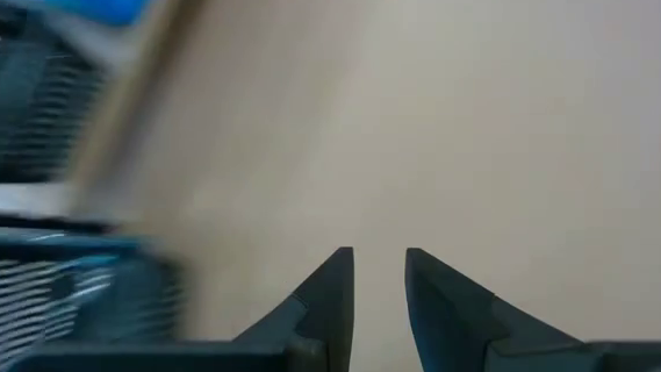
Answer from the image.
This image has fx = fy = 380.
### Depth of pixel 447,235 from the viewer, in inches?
About 9.8in

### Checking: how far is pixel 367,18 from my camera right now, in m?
About 0.312m

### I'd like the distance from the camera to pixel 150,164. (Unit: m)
About 0.331m

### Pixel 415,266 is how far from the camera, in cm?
About 9.0cm

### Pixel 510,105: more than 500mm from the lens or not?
No

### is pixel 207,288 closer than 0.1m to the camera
No

